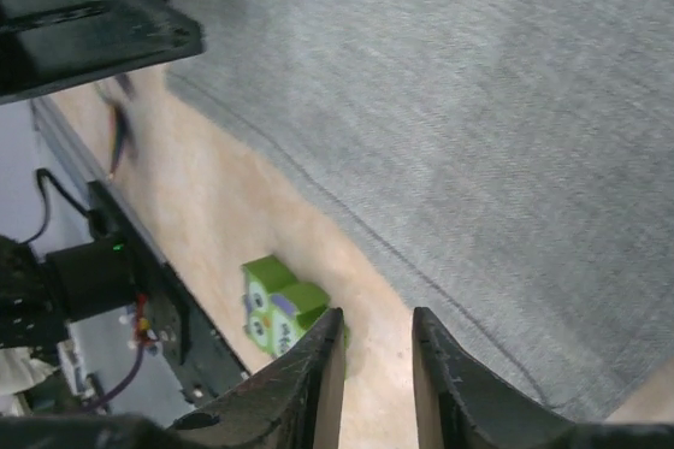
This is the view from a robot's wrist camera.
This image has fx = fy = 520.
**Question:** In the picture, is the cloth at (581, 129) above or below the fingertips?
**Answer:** In the picture, the cloth at (581, 129) is above the fingertips.

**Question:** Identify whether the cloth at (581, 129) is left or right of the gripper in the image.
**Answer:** Right!

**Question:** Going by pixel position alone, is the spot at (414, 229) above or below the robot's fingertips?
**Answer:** In the camera image, the spot at (414, 229) is above the robot's fingertips.

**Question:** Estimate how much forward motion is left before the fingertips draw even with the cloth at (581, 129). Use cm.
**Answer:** 3.1 cm or so.

